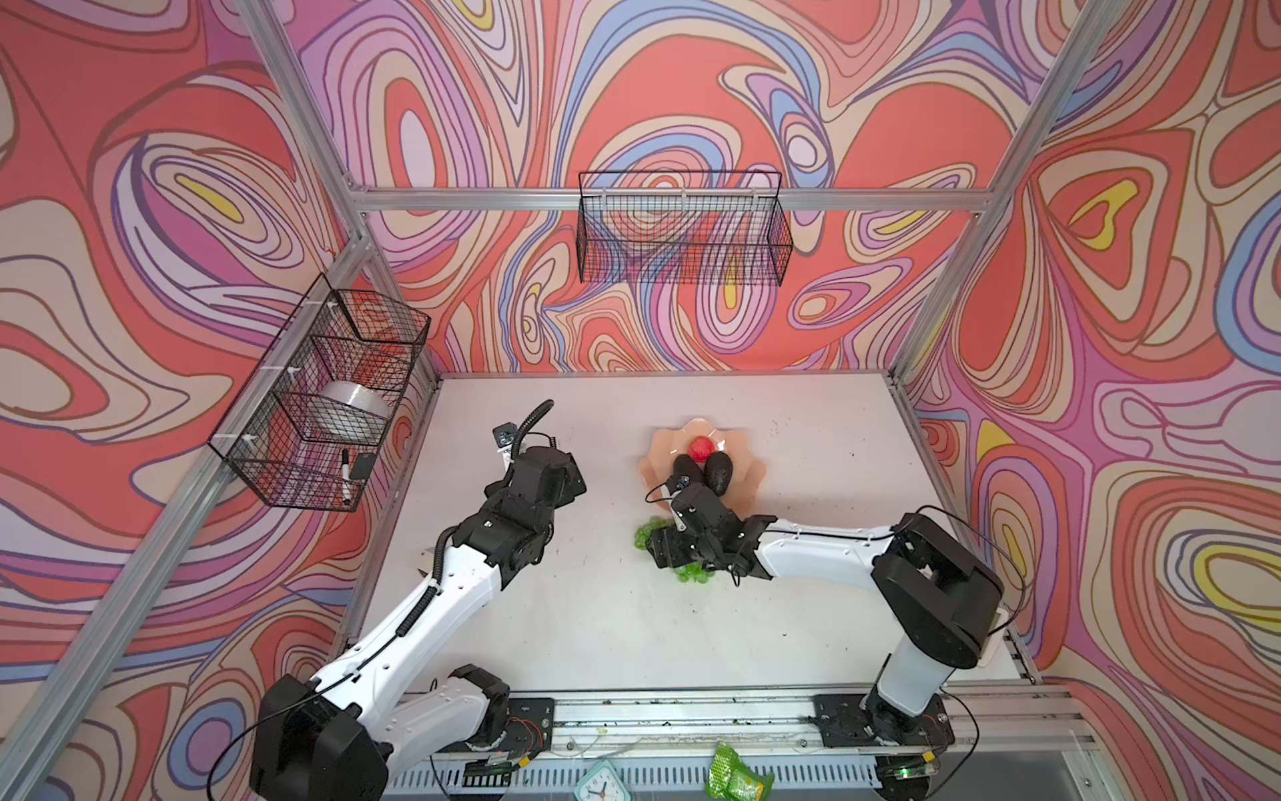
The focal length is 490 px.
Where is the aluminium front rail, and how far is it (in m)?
(1052, 722), 0.770 m
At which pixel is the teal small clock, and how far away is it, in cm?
(602, 783), 68.4 cm
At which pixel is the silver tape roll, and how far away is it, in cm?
(352, 408), 71.1 cm
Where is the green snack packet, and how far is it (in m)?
(730, 777), 0.701 m
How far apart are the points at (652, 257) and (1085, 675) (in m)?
1.036
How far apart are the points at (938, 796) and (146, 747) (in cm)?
99.7
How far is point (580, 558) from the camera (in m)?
0.926
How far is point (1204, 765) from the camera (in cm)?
59.6
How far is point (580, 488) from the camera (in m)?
0.753
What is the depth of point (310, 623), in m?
0.816
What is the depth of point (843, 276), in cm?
107.4
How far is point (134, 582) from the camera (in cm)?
51.3
